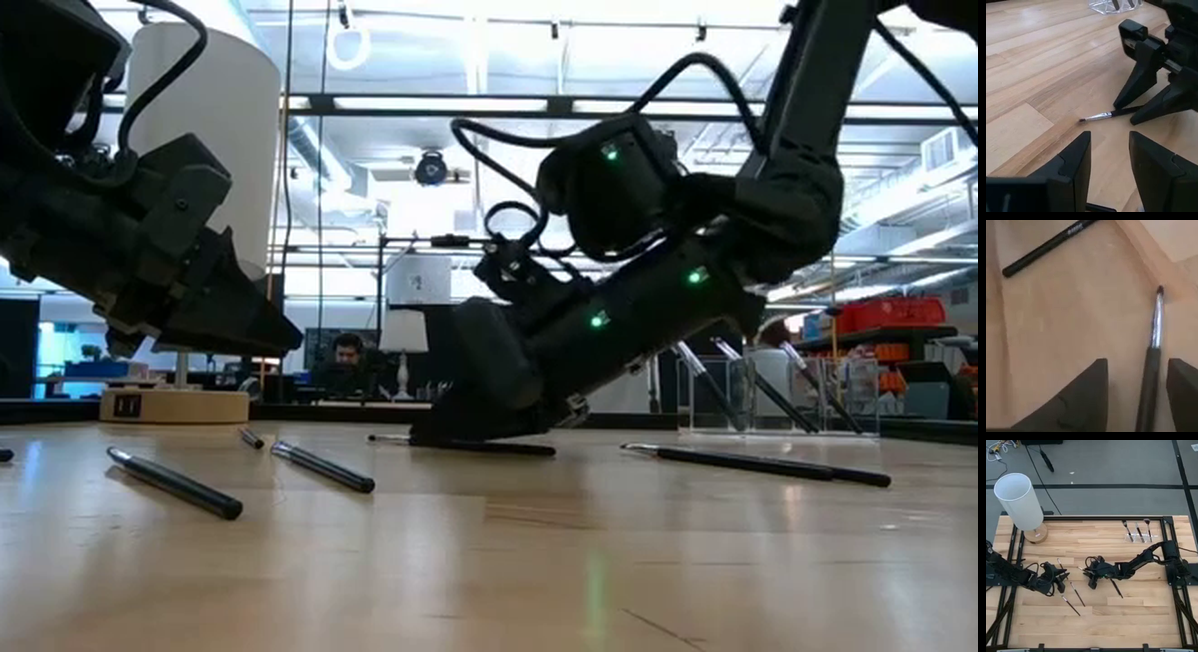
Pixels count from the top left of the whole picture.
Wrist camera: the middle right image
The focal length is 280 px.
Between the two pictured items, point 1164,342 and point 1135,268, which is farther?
point 1135,268

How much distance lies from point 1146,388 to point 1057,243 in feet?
0.33

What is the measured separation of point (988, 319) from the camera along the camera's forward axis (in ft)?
0.45

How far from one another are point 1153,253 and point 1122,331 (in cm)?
4.9

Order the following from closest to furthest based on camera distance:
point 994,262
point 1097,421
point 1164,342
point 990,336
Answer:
point 1097,421 → point 1164,342 → point 990,336 → point 994,262

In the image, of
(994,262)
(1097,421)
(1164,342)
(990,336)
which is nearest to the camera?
(1097,421)

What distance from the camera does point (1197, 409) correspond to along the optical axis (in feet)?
0.26

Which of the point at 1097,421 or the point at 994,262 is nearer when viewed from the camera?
the point at 1097,421

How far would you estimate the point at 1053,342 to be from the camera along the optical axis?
0.395 ft

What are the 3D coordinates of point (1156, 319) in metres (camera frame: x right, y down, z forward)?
(0.027, -0.003, 0.115)

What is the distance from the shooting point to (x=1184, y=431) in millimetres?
88

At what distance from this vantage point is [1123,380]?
104 millimetres

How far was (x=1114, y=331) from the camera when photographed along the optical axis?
118 millimetres

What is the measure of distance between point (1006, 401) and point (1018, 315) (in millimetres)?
41

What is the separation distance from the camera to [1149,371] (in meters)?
0.10

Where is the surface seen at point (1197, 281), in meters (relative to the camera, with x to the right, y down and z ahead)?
(0.048, -0.020, 0.125)

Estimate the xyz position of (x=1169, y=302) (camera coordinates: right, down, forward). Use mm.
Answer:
(34, -10, 121)

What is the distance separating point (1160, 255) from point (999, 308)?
0.271ft

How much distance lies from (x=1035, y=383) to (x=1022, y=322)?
0.106 ft

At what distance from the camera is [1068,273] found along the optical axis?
0.471ft

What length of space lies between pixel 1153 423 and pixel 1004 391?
0.187ft

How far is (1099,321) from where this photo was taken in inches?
4.81
